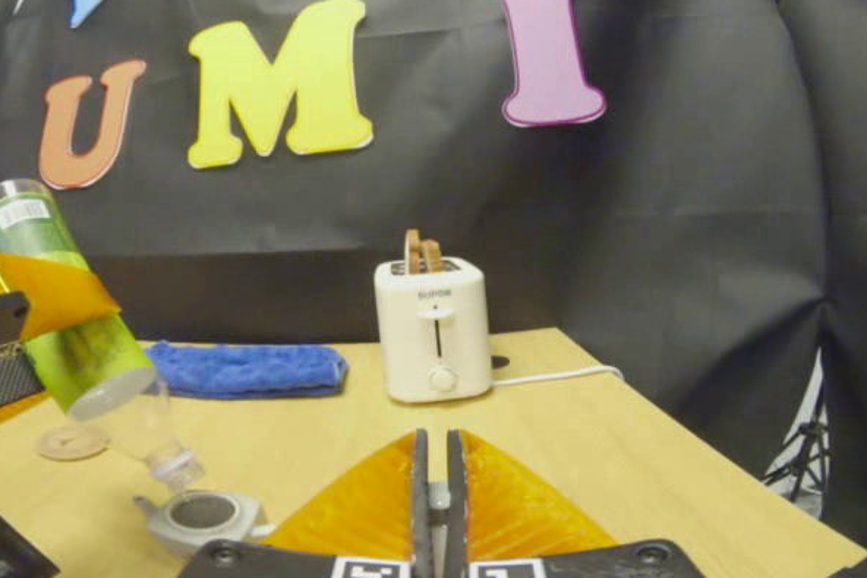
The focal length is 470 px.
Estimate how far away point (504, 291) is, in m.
0.770
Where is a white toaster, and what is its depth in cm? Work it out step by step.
Pixel: (432, 332)
Edges: (379, 334), (487, 325)
Apparent span = √((487 − 379)² + (334 − 325)²) = 108 px
Physical span ≈ 12.3 cm
Distance from the camera = focal length × physical span / apparent span = 470 × 12.3 / 108 = 53.5 cm
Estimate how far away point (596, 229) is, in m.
0.729
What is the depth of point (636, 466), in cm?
32.5
